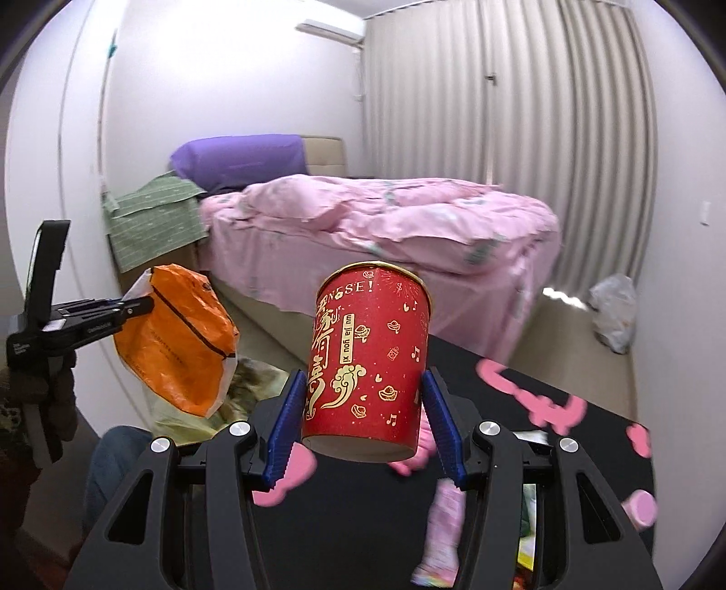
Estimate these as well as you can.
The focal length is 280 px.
How distant is the point at [564, 250] from the point at [430, 356]? Answer in millimeters. No need to be exact. 1974 mm
How distant is the point at [194, 318] from the point at [452, 301]? Answer in millimeters. No need to be exact. 458 mm
How distant is the point at [341, 170] from the point at [526, 424]? Answer in millimeters. No need to be exact. 2653 mm
At what distance from the camera does the point at [341, 170] appear? Answer in millimeters. No need to be exact. 2487 mm
Camera distance of the point at [430, 356]? Answer in millimeters. No need to be exact. 436 mm
Between the point at [526, 424] and the point at [564, 250], which is at greater depth? the point at [564, 250]
Looking at this photo, what's the depth of the point at [452, 301]? Answer in millimeters. No need to be exact. 542 mm
